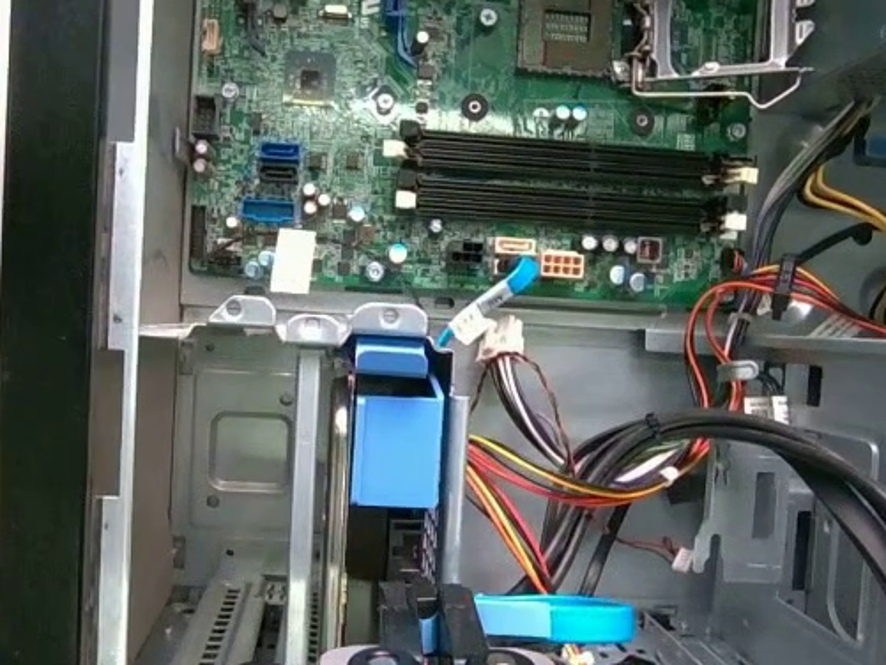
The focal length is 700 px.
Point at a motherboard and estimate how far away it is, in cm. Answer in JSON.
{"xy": [414, 98], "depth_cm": 30.2}
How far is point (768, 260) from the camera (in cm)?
30.7
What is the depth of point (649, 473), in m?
0.274
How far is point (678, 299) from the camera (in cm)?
31.3
